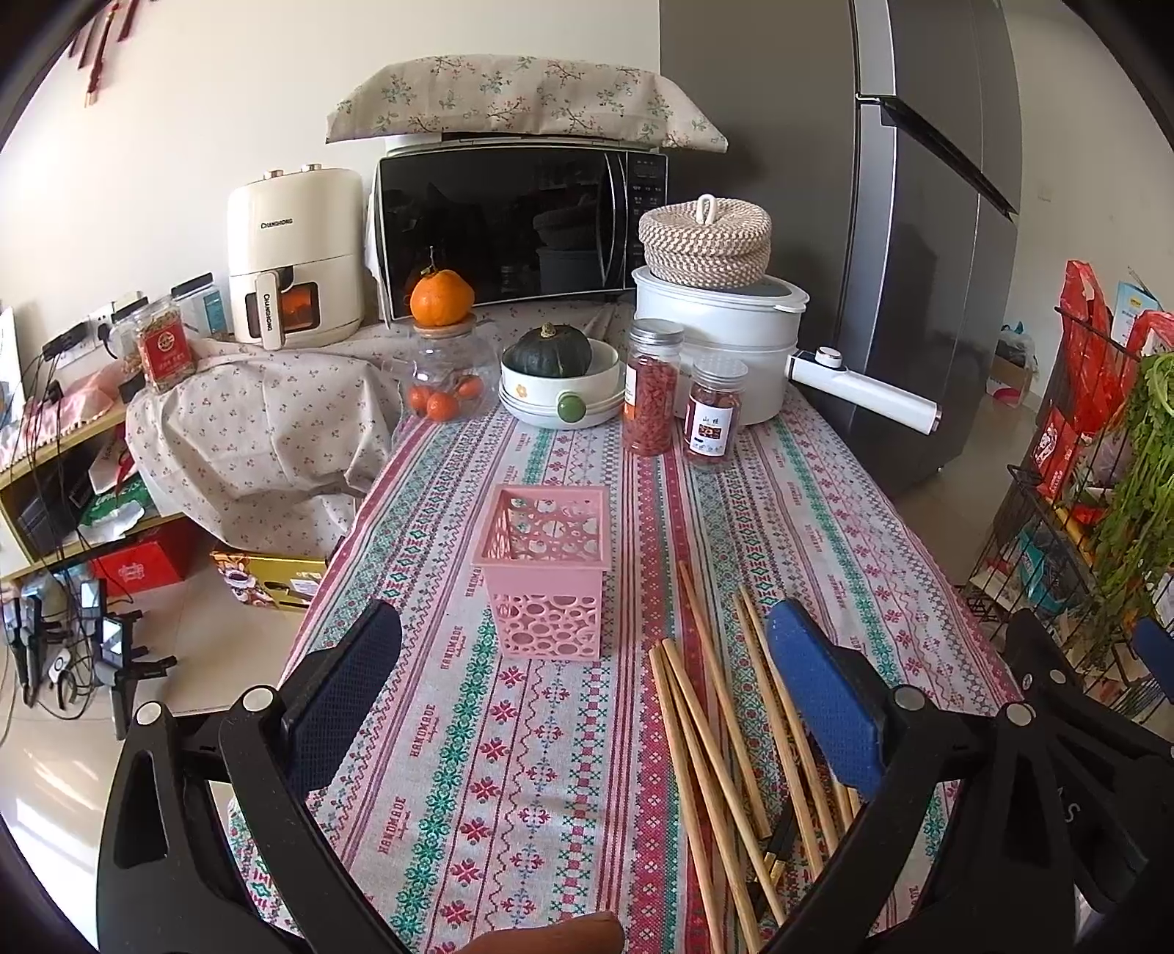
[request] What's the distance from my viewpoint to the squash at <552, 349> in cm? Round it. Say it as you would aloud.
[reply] Fifty-three centimetres
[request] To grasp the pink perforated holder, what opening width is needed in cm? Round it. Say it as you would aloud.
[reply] Seven centimetres
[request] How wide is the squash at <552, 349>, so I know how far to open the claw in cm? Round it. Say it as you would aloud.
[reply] Ten centimetres
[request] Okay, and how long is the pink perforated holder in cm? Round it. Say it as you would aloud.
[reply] Twelve centimetres
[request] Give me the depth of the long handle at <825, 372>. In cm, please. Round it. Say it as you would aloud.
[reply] Fifty centimetres
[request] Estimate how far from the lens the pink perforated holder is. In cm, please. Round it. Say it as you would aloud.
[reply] Twenty-six centimetres
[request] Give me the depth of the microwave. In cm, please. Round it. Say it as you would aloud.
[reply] Fifty-nine centimetres
